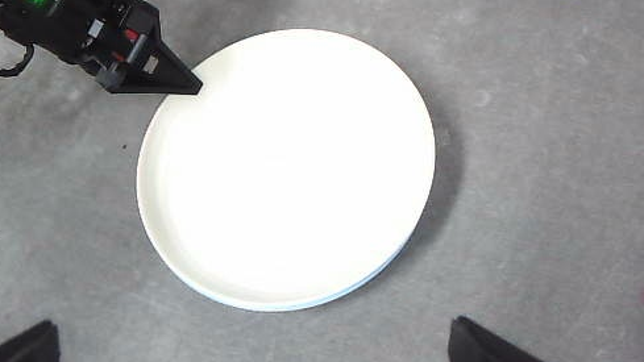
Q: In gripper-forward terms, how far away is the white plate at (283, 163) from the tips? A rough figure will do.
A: roughly 0.31 m
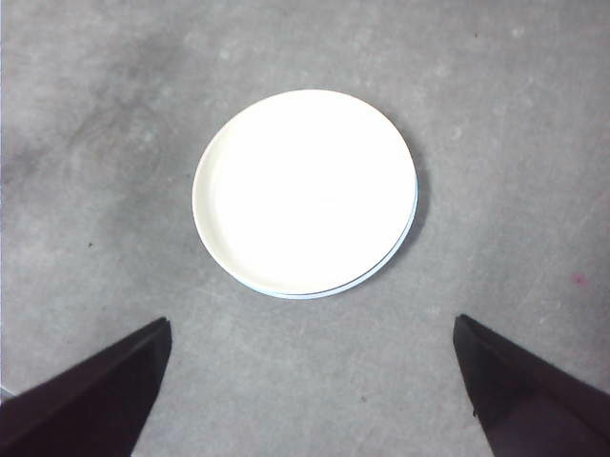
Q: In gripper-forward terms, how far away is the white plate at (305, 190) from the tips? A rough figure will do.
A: roughly 0.30 m
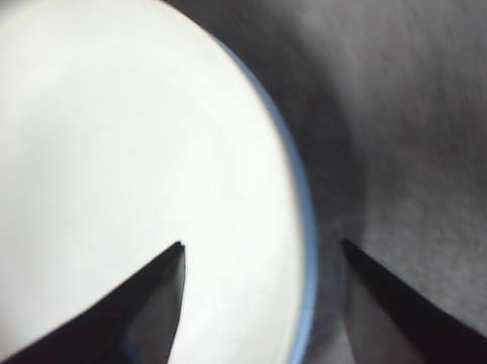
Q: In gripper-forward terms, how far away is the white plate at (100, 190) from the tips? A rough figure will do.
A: roughly 0.09 m
